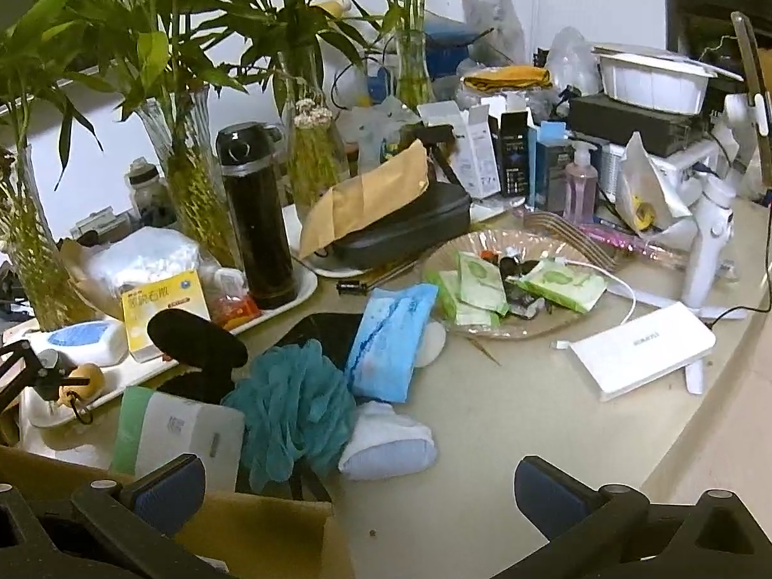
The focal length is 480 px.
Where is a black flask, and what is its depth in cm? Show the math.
Pixel: (258, 220)
Opposite edges: (232, 222), (281, 210)
Size in the image = √((281 − 232)² + (222 − 210)²) = 50 px
Actual size ≈ 6.1 cm
Depth = focal length × actual size / size in the image = 480 × 6.1 / 50 = 58.6 cm
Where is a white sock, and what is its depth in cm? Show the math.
Pixel: (386, 452)
Opposite edges: (380, 479), (403, 415)
Size in the image = √((403 − 380)² + (479 − 415)²) = 68 px
Actual size ≈ 5.7 cm
Depth = focal length × actual size / size in the image = 480 × 5.7 / 68 = 40.2 cm
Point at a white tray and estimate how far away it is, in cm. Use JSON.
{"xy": [306, 288], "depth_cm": 62.7}
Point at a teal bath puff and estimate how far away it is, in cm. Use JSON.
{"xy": [292, 404], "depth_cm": 34.1}
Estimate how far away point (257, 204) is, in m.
0.54
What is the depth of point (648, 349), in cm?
42.9
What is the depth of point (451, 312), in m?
0.53
